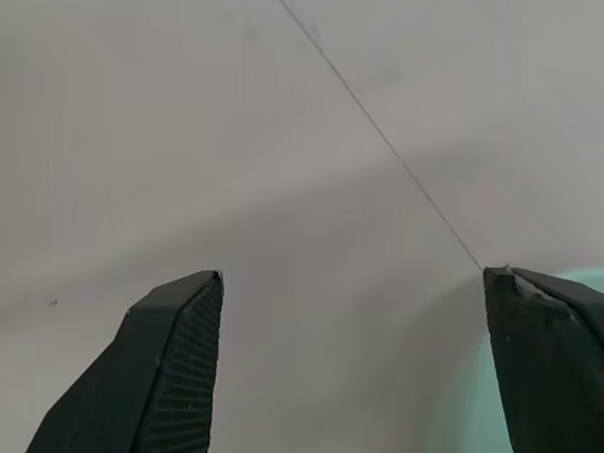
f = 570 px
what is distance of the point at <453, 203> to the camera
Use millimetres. 256 millimetres
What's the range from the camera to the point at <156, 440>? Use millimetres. 64 millimetres
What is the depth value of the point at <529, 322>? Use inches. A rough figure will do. 3 inches
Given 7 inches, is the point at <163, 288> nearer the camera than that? yes
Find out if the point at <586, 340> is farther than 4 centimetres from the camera yes
